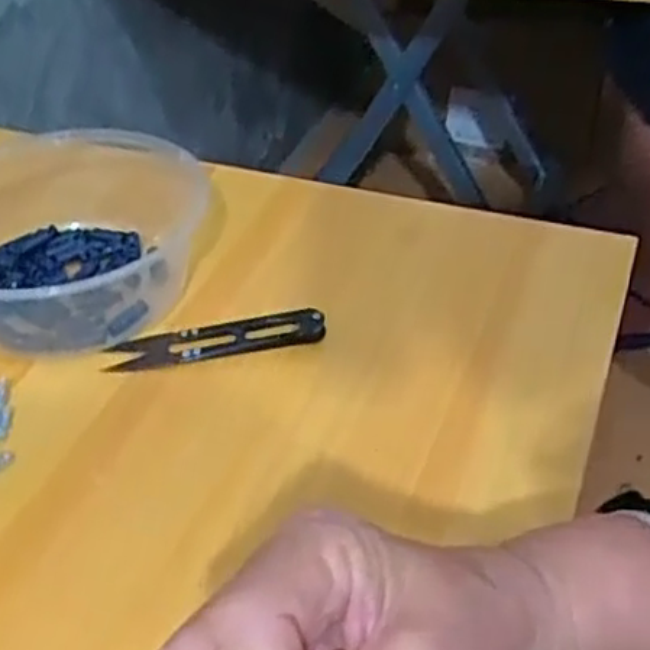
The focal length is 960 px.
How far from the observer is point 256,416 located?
40.3cm

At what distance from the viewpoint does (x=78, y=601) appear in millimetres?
340

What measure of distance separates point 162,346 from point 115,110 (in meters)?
0.54

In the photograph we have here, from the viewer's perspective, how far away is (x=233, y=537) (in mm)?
358

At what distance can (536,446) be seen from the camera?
39.4cm

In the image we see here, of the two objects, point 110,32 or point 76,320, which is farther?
point 110,32

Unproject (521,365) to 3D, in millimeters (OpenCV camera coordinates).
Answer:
(89, 18, 433)

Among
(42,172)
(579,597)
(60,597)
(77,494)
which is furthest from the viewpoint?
(42,172)

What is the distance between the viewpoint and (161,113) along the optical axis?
3.223 ft

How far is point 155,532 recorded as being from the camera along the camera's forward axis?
0.36m

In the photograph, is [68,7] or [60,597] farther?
[68,7]

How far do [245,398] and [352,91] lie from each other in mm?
926

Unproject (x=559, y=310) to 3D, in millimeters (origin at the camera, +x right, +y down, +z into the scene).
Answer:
(112, -7, 458)

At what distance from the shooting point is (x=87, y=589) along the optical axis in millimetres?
343

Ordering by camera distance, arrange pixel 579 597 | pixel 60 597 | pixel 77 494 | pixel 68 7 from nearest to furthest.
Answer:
pixel 579 597, pixel 60 597, pixel 77 494, pixel 68 7

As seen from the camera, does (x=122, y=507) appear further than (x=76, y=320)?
No

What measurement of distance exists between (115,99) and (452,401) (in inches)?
24.40

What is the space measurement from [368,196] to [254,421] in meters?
0.18

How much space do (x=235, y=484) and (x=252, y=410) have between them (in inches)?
1.58

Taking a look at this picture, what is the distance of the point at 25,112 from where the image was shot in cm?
80.5

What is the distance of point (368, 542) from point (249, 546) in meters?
0.11

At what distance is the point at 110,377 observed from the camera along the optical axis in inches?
16.87

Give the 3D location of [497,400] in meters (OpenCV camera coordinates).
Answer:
(0.074, 0.032, 0.416)
